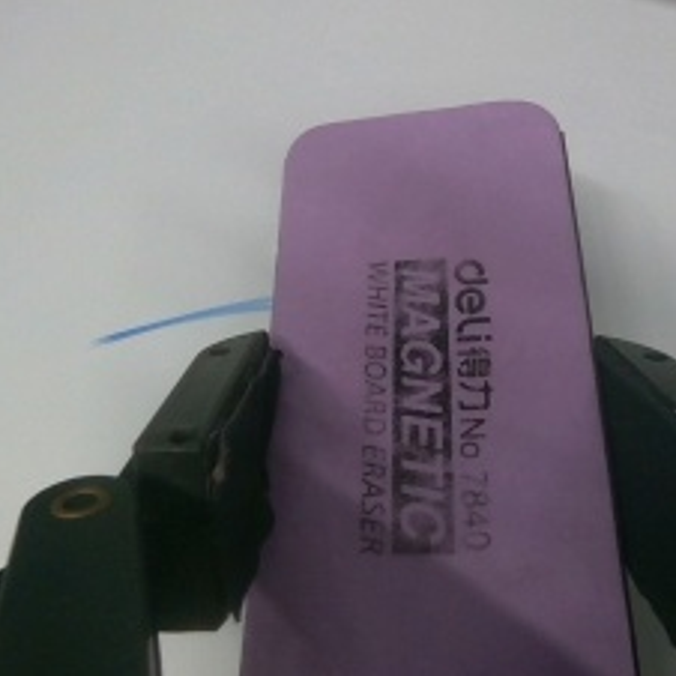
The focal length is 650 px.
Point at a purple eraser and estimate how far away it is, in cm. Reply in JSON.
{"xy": [438, 602], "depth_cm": 7.5}
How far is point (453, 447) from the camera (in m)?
0.081
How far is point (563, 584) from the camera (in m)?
0.074
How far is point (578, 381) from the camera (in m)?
0.082
